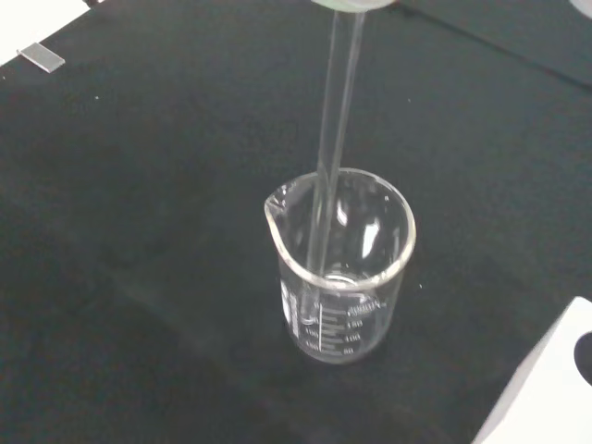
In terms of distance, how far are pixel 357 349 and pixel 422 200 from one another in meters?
0.131

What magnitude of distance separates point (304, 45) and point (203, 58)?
0.290 feet

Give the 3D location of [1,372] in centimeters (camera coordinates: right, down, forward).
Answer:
(-17.2, 8.7, 33.1)

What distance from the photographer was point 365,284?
252 mm

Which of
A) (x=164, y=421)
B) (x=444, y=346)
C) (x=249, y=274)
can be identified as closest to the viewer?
(x=164, y=421)

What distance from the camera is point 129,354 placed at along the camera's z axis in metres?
0.336

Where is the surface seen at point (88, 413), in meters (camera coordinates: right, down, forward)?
(-0.117, 0.106, 0.316)

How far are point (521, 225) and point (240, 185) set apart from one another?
196 millimetres

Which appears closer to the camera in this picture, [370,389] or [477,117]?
[370,389]

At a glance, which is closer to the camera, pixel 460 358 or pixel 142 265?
pixel 460 358

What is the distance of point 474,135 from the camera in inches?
17.01

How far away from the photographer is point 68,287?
1.190ft

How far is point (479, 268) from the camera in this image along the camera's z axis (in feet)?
1.197

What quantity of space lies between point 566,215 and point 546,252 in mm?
37

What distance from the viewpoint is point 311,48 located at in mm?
495

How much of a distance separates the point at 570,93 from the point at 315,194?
0.278 m

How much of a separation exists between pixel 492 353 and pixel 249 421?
14.5cm

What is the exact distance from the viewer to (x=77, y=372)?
1.082 feet

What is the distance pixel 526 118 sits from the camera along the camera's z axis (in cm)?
44.1

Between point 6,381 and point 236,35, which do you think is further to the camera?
point 236,35

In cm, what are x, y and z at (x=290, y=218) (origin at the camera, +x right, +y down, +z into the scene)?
(-0.4, -0.2, 29.0)

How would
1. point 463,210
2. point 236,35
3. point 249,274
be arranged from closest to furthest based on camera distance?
point 249,274
point 463,210
point 236,35

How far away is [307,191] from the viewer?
0.291 m
